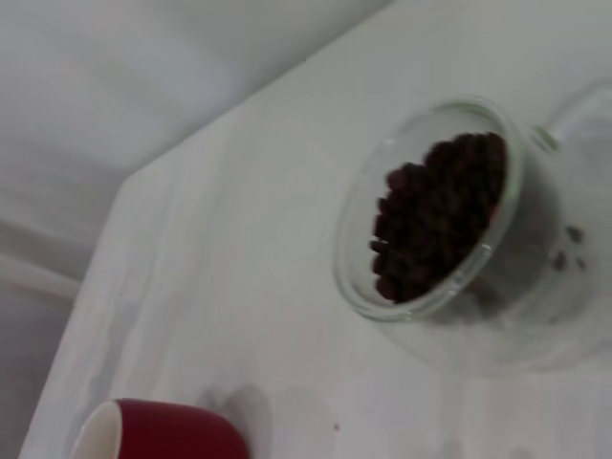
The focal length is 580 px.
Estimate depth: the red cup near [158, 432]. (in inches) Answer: 12.7 in.
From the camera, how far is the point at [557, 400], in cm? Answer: 21.0 cm.
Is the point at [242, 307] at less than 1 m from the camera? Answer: Yes.
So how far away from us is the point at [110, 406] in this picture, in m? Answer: 0.339 m.
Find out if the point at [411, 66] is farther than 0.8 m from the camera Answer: No.
